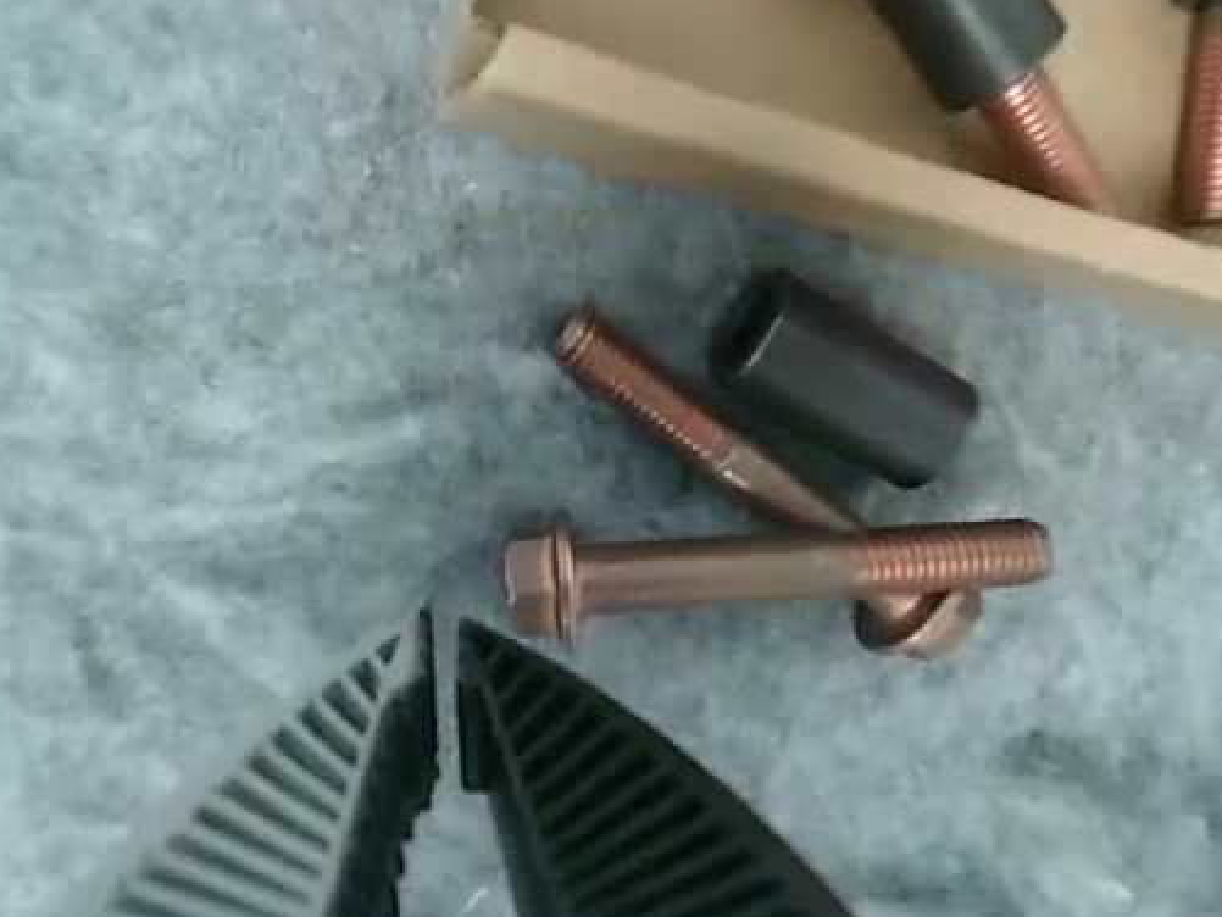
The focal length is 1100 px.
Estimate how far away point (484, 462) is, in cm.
15.2
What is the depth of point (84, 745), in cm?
15.1
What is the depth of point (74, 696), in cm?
15.0
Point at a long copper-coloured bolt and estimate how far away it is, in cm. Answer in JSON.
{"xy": [559, 581], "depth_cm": 14.7}
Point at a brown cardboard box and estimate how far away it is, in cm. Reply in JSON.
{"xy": [715, 64], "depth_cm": 14.7}
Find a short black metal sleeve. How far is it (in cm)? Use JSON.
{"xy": [803, 362], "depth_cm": 14.7}
